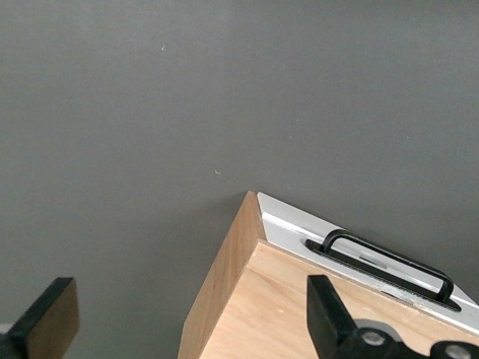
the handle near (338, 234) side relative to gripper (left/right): right
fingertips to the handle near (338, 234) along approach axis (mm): 289
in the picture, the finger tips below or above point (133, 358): above
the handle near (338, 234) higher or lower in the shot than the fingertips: higher
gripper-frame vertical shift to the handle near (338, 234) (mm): down: 58
